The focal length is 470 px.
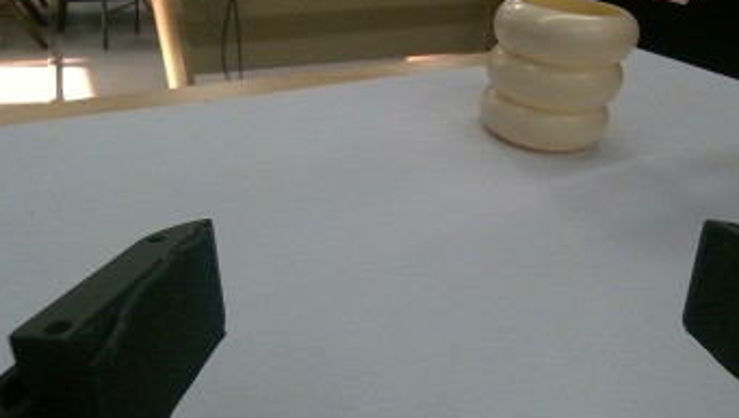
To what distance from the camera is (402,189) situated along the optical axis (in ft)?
0.993

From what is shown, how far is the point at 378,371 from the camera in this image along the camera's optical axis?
0.608ft

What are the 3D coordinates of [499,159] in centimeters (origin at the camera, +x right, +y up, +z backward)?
(9.6, 3.7, -34.4)

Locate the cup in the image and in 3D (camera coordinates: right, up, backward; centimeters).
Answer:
(560, 70), at (13.3, 9.7, -32.2)

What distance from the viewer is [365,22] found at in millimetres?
1633

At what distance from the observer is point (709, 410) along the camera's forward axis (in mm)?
172

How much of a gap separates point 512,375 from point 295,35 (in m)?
1.547

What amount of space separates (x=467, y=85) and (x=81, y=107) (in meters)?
0.358

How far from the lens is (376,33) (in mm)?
1664

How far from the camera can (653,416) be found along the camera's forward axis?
0.169 m

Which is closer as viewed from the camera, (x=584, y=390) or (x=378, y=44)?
(x=584, y=390)

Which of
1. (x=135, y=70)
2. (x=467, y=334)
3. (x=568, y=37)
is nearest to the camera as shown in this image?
(x=467, y=334)

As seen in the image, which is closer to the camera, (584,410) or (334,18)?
(584,410)

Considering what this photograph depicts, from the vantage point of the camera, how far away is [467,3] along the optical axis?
1729 mm

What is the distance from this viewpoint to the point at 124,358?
0.065 metres

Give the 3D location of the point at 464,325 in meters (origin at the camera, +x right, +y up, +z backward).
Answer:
(0.043, -0.052, -0.206)

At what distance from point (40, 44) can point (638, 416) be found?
3.397 metres

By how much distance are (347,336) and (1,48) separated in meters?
3.353
